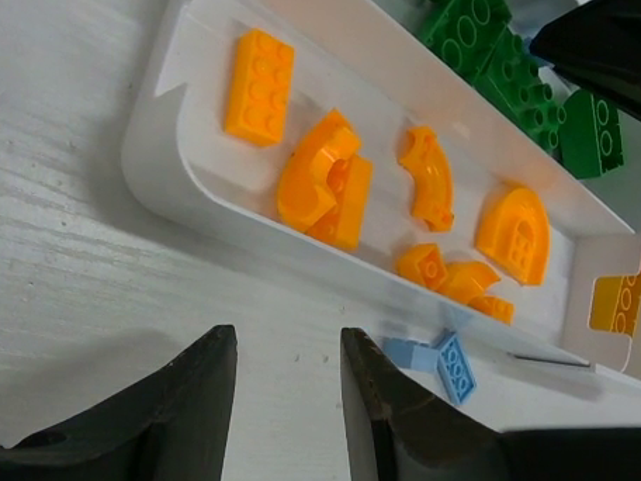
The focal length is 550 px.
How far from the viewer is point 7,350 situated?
134 millimetres

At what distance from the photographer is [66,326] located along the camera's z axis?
14.4 cm

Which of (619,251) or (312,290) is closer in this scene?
(312,290)

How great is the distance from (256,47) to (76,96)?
0.183 ft

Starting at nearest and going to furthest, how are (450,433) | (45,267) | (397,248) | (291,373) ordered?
1. (450,433)
2. (45,267)
3. (291,373)
4. (397,248)

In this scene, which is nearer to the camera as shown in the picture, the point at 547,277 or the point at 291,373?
the point at 291,373

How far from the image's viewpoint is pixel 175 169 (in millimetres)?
130

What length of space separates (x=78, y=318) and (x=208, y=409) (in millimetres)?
56

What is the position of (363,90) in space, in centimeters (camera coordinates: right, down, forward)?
(1.6, -5.6, 21.3)

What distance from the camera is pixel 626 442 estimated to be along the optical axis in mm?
33

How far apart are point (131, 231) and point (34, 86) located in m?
0.044

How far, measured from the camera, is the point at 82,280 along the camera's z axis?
0.147 meters

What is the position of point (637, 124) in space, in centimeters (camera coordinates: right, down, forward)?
(18.1, -6.6, 31.8)

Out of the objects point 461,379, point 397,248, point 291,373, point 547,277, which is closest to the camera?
point 291,373

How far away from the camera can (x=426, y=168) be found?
227mm

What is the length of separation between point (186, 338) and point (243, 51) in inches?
3.56

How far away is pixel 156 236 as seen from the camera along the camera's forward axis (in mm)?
161

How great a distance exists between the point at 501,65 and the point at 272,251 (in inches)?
5.86

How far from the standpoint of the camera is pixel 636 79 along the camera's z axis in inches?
7.72

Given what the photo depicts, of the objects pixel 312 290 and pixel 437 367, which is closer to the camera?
pixel 312 290

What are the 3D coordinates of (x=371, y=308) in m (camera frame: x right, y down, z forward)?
(0.020, 0.027, 0.215)

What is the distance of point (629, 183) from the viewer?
311mm

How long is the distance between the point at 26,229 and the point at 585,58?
8.41 inches
